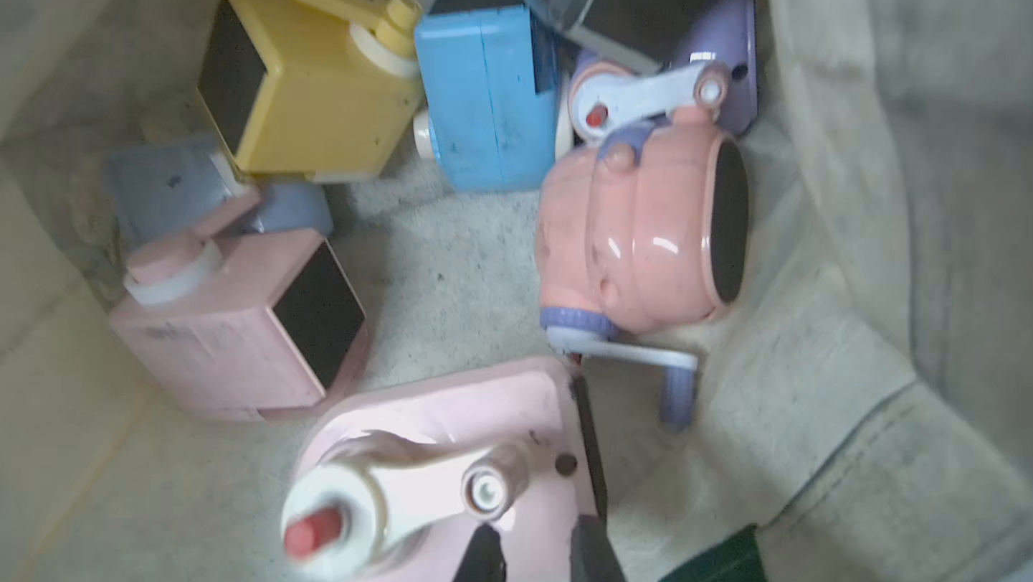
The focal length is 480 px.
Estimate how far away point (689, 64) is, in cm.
17.0
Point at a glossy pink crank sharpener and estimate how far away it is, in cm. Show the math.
Position in the image: (434, 457)
Opposite edges: (284, 505), (598, 463)
Span in pixels = √((598 − 284)² + (505 − 463)²) = 317 px
True span ≈ 7.6 cm
Distance = focal length × true span / span in pixels = 480 × 7.6 / 317 = 11.5 cm
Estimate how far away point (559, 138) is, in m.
0.20
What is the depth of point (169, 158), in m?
0.21
